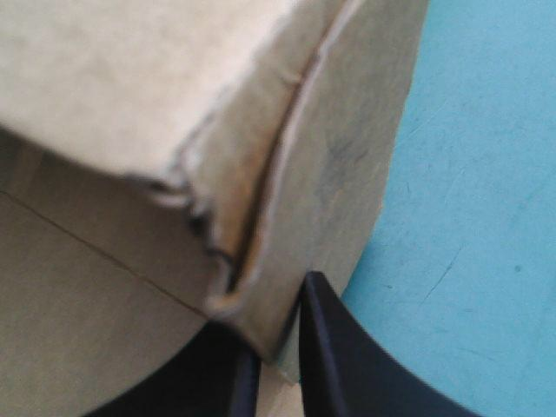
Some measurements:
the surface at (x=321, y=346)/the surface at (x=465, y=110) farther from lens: the surface at (x=465, y=110)
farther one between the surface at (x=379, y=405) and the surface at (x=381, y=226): the surface at (x=381, y=226)
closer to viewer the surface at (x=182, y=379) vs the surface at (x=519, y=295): the surface at (x=182, y=379)
